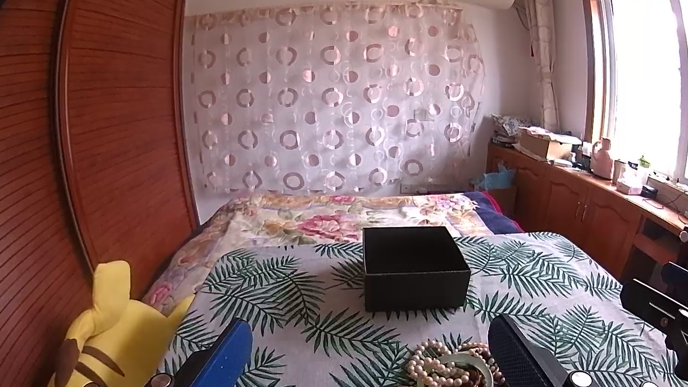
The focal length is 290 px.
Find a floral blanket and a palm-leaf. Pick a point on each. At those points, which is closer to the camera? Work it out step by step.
Floral blanket: at (266, 218), depth ≈ 130.8 cm
Palm-leaf: at (345, 334), depth ≈ 32.2 cm
Compare the depths: 32.2 < 130.8
Closer to the camera: palm-leaf
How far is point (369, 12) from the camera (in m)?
1.70
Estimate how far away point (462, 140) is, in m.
2.19
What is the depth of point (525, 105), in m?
2.12
